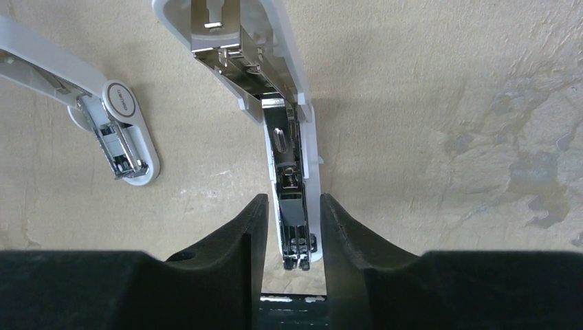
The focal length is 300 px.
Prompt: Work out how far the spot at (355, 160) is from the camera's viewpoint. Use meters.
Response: 0.181 meters.

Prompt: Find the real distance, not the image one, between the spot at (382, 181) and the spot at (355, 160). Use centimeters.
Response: About 2.1 centimeters.

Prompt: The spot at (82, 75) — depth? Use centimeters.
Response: Estimated at 15.4 centimeters.

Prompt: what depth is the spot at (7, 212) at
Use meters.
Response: 0.228 meters or so.

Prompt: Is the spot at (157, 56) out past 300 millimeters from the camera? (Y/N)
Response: N

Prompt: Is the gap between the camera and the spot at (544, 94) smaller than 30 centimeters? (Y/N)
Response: Y

